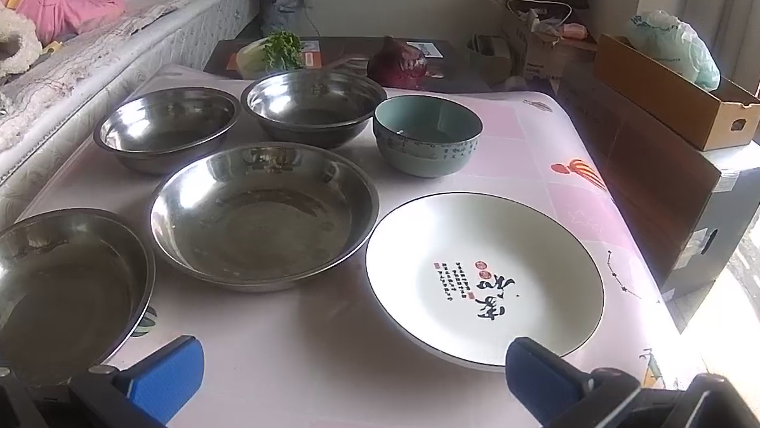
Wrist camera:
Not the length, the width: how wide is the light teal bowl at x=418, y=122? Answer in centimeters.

About 10.3 centimeters

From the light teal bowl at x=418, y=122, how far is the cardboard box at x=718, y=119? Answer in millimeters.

About 718 millimeters

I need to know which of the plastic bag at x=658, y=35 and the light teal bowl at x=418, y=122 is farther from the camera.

The plastic bag

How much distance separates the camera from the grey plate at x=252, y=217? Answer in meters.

About 0.420 meters

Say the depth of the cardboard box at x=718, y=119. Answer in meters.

About 0.737 meters

